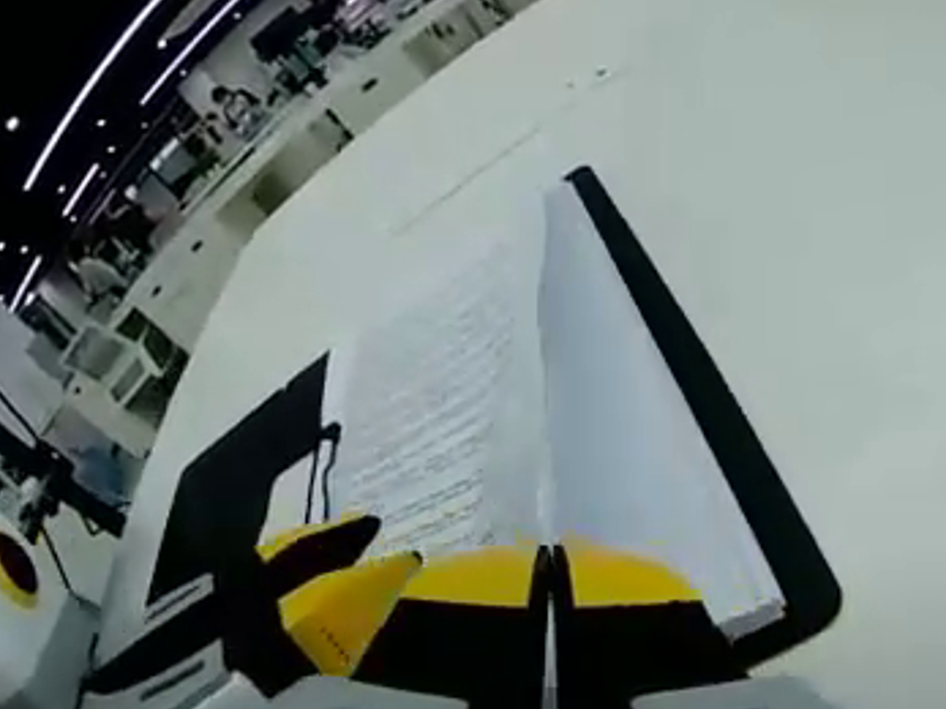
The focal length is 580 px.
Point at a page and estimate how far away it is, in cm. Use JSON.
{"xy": [639, 486], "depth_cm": 18.4}
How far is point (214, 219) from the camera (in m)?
2.389
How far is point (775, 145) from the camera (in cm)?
27.8
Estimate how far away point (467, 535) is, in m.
0.214
